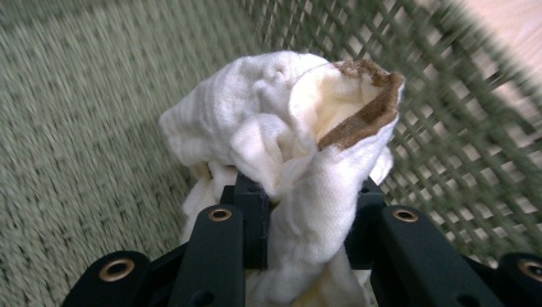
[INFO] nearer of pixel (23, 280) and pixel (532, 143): Pixel (532, 143)
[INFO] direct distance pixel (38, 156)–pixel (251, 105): 154 millimetres
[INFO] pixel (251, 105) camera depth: 98 millimetres
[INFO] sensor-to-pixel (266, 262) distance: 80 millimetres
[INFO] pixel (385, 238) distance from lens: 68 millimetres
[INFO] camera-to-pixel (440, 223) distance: 156 millimetres
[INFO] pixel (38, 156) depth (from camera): 169 millimetres
